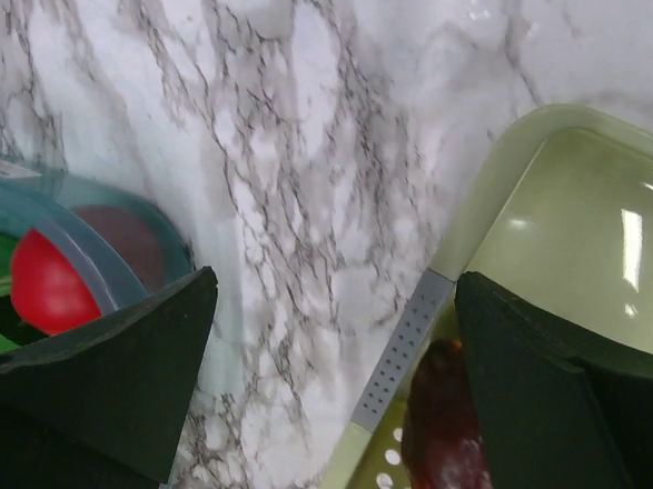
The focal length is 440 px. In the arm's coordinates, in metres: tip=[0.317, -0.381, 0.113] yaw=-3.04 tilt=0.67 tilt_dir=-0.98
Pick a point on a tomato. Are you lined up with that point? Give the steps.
Tomato: at (50, 297)
Going straight down, the gripper lands at: (403, 216)
Gap right in the picture ≈ -0.167 m
Gap up in the picture ≈ -0.037 m
Picture right, in the arm's axes = (cos(yaw), sin(yaw)) = (cos(-3.04), sin(-3.04)) = (-0.995, -0.101)
Picture up, in the arm's axes = (-sin(yaw), cos(yaw)) = (0.101, -0.995)
Move = gap right × picture right + gap up × picture up = -0.167 × (-0.995, -0.101) + (-0.037) × (0.101, -0.995) = (0.162, 0.054) m
New position = tip + move = (0.317, -0.381) + (0.162, 0.054) = (0.479, -0.327) m
Distance to move = √(0.162² + 0.054²) = 0.171 m
Lined up (within 0.02 m)? 0.171 ≥ 0.02, so no
